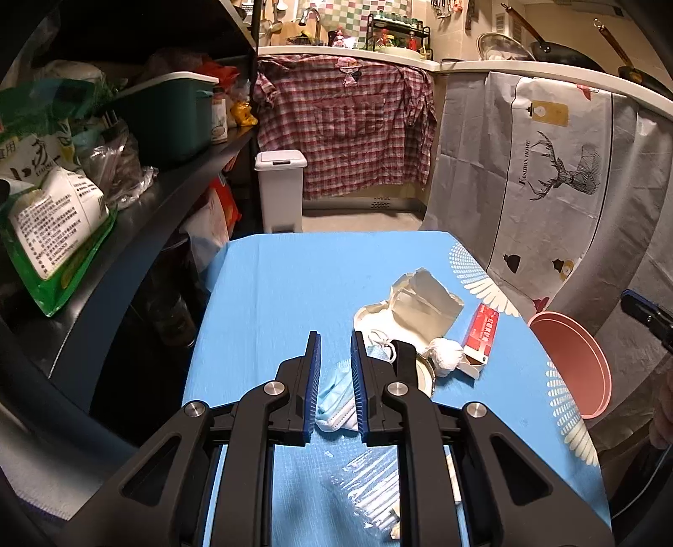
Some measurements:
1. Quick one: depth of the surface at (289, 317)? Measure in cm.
32.0
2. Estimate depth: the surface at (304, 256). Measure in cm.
42.9
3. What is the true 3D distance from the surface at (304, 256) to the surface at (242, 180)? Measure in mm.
797
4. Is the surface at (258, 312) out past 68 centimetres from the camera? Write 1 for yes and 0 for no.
0
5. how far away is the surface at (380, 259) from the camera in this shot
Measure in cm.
43.7
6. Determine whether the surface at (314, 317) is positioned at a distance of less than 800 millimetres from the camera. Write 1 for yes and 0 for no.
1
